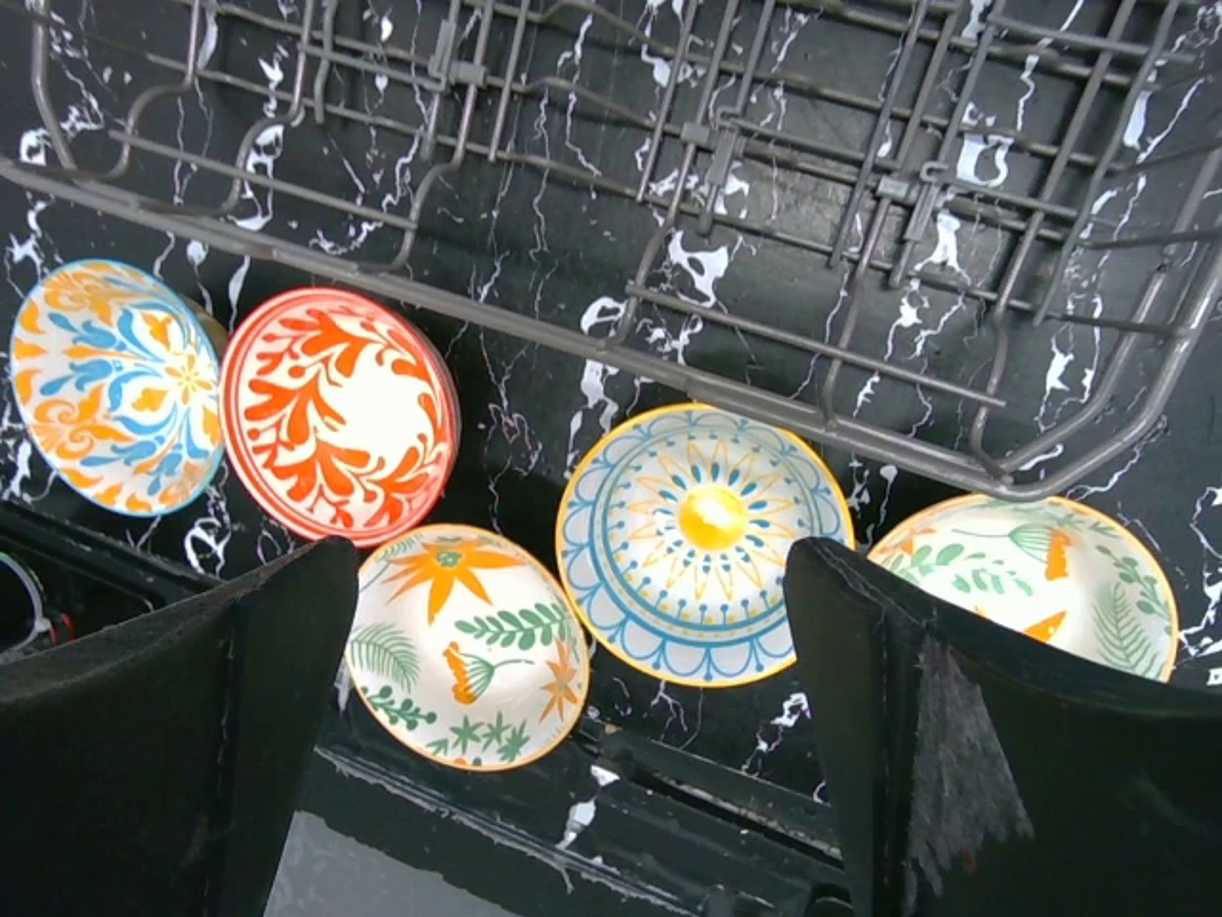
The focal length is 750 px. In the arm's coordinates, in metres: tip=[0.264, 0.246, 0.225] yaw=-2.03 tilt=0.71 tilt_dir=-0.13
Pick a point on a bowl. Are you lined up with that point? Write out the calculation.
Bowl: pixel (684, 511)
Where the gripper would land, going straight down: (690, 422)
Error right in the picture ≈ -0.006 m
Error up in the picture ≈ -0.048 m
Picture right, in the arm's axes = (cos(yaw), sin(yaw)) = (cos(-2.03), sin(-2.03)) = (-0.443, -0.896)
Picture up, in the arm's axes = (-sin(yaw), cos(yaw)) = (0.896, -0.443)
Move = error right × picture right + error up × picture up = -0.006 × (-0.443, -0.896) + (-0.048) × (0.896, -0.443) = (-0.040, 0.027) m
New position = tip + move = (0.264, 0.246) + (-0.040, 0.027) = (0.224, 0.273) m
Length of the move = √((-0.040)² + 0.027²) = 0.048 m
Lined up (within 0.02 m)? 0.048 ≥ 0.02, so no
